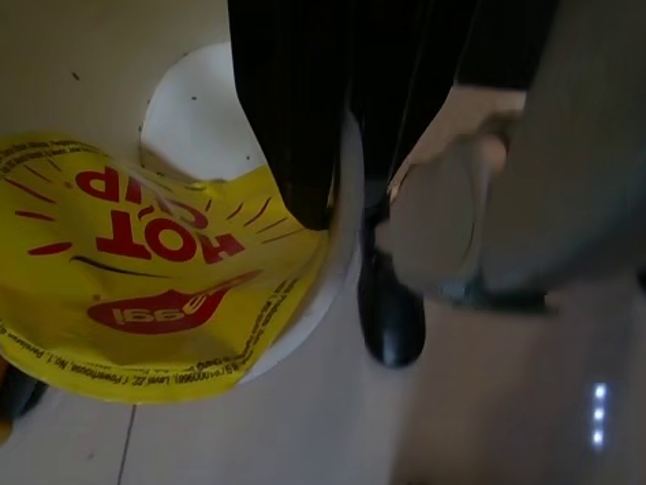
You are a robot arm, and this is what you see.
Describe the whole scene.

A yellow lid with red Maggi and Hot Cup lettering, appearing upside down, lies on the left beside a curved white rim. Black gripper jaws reach down from the top to the rim, and a blurry grey object fills part of the right side. The background is a dim, pale tiled surface with a few small bright reflections at the lower right.

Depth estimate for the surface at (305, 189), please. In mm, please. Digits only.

87

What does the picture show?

Black gripper jaws are at the white rim of what looks like a cup with a yellow Maggi Hot Cup lid.

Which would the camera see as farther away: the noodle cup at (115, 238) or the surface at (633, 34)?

surface at (633, 34)

